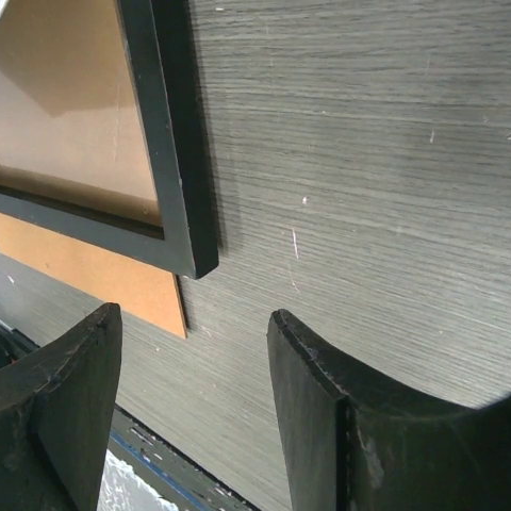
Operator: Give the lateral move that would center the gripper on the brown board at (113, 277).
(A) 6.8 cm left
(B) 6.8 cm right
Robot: A
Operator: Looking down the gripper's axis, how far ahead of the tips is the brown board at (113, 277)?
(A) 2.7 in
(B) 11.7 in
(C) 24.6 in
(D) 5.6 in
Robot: D
